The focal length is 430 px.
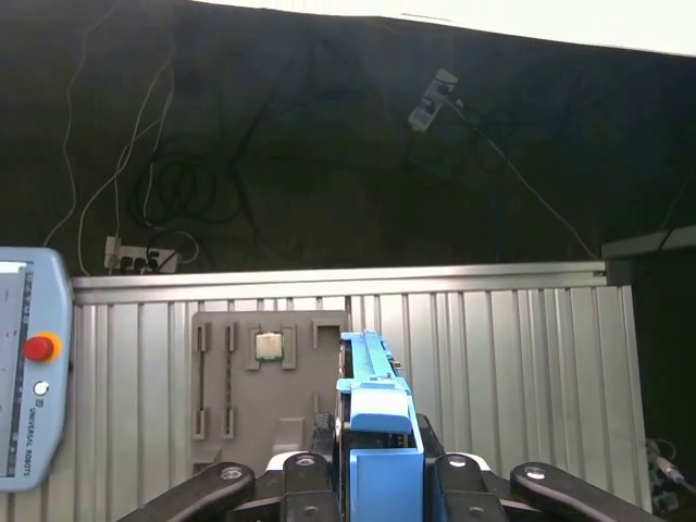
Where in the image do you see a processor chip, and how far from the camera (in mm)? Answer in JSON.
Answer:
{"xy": [266, 346], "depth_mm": 558}

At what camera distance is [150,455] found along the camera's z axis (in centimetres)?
55.6

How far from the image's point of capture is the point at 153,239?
1386 millimetres

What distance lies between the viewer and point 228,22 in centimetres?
145.3

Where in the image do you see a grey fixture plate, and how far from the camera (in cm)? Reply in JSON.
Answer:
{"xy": [234, 381], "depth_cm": 56.0}

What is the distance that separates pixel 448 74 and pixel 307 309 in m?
1.244

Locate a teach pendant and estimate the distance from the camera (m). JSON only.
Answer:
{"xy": [27, 364], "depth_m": 0.521}

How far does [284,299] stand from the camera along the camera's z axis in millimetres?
586

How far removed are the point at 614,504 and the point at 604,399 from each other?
61.1cm

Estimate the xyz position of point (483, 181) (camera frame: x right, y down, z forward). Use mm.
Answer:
(470, -298, 1493)

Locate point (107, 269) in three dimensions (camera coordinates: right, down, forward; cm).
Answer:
(-76.1, 0.8, 134.9)

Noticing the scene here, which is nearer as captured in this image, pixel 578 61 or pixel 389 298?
pixel 389 298

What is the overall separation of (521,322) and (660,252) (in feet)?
3.223

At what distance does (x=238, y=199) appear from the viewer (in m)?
1.418

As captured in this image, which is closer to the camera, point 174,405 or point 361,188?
point 174,405

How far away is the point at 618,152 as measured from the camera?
1529 mm

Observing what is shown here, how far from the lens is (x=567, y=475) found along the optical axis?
10.6 cm

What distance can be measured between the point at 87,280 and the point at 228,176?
0.910 metres

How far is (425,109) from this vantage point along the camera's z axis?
1490mm

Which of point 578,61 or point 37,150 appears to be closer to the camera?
point 37,150
